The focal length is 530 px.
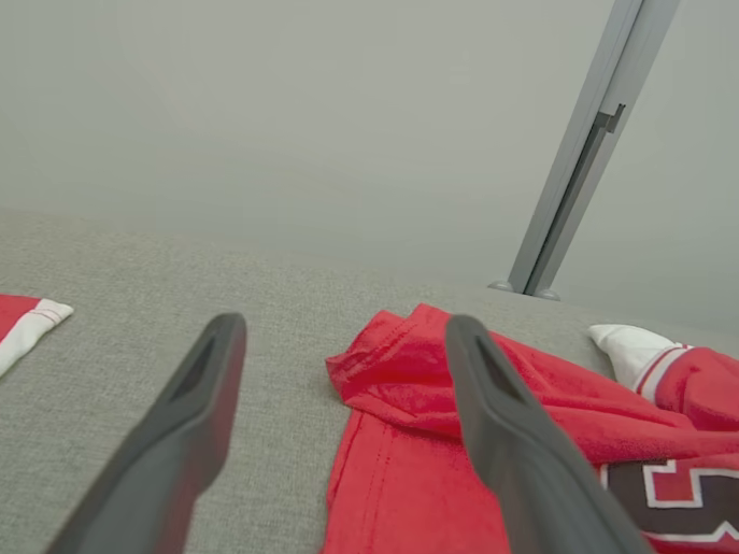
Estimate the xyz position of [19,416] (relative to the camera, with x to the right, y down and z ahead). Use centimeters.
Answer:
(-14.9, 6.0, 21.9)

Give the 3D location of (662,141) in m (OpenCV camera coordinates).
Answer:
(0.358, -0.165, 0.657)

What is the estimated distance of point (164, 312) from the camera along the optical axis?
0.996ft

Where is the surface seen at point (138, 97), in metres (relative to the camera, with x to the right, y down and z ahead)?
(-0.282, -0.217, 0.643)

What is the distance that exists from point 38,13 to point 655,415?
2.383 feet

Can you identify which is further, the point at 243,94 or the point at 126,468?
the point at 243,94

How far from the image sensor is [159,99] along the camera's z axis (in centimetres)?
64.4

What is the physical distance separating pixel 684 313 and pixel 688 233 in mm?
124

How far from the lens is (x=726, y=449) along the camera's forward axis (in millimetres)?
201

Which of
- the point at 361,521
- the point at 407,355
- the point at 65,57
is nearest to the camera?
the point at 361,521

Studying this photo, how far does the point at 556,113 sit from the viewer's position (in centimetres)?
64.6

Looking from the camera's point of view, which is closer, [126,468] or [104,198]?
[126,468]

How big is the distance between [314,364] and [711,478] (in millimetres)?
184

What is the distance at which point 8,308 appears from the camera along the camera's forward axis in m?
0.273

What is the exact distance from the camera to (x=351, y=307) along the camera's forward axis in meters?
0.353

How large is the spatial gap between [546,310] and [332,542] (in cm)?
28.0

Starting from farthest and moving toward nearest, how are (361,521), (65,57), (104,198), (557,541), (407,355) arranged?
(104,198), (65,57), (407,355), (361,521), (557,541)

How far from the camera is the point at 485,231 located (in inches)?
28.20

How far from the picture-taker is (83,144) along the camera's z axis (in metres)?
0.670

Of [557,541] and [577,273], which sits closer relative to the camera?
[557,541]

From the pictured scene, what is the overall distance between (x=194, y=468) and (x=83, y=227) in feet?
1.266

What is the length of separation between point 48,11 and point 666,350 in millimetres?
706

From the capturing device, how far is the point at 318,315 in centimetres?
33.4
